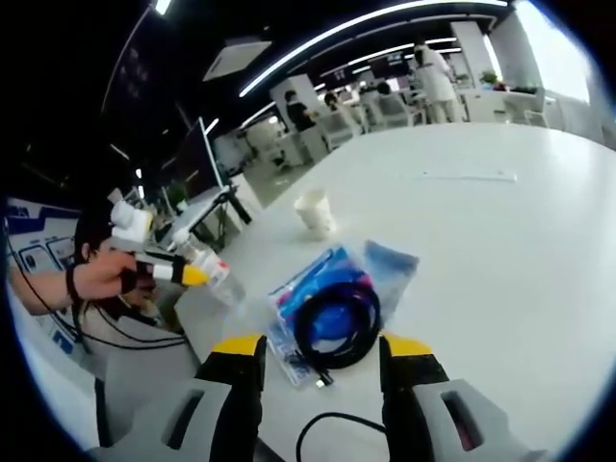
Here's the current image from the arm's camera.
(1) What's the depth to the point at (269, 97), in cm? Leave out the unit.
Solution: 369
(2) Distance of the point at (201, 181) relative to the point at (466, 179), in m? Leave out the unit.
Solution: 0.76
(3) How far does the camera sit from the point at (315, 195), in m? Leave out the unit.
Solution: 0.39
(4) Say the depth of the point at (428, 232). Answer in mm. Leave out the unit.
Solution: 294
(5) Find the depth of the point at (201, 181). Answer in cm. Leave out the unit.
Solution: 58
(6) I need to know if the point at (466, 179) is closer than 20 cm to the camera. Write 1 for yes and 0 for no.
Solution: 0
